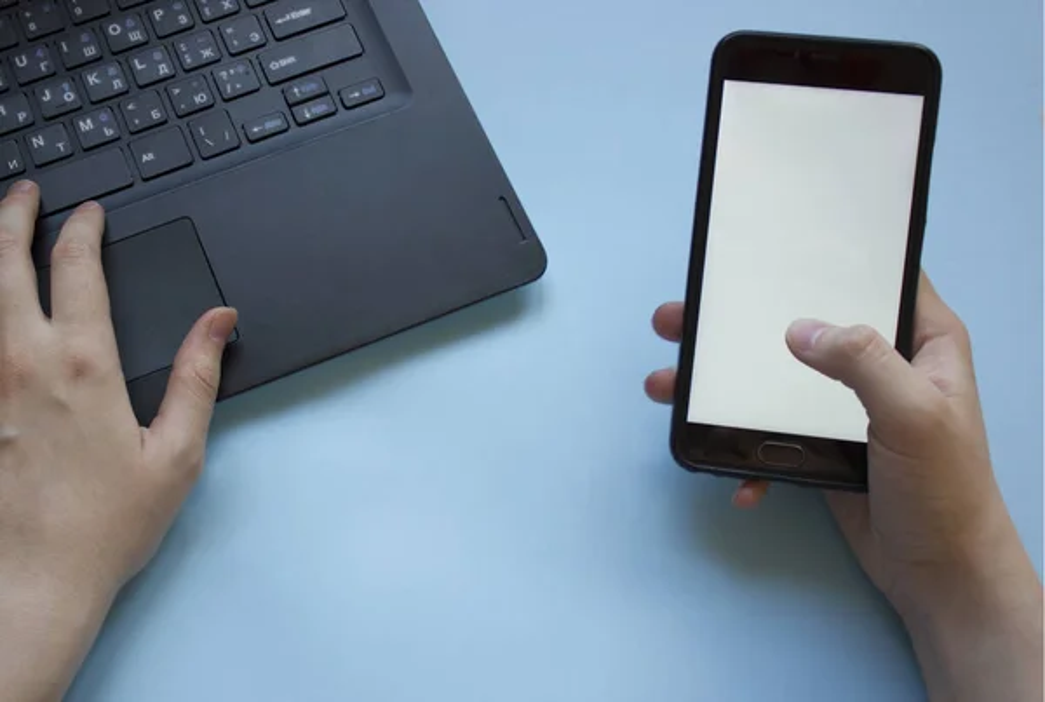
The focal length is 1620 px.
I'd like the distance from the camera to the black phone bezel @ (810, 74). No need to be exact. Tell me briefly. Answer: The depth is 0.57 meters.
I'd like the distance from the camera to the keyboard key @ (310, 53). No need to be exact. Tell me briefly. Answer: The depth is 0.61 meters.
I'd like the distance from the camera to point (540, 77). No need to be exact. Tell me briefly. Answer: The depth is 0.65 meters.
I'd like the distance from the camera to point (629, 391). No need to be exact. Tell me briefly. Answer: The depth is 0.61 meters.
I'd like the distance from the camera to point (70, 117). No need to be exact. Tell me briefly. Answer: The depth is 0.60 meters.
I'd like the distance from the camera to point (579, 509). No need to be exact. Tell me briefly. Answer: The depth is 0.59 meters.
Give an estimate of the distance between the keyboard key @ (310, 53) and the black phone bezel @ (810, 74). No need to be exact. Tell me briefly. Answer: Straight line: 0.19 meters.
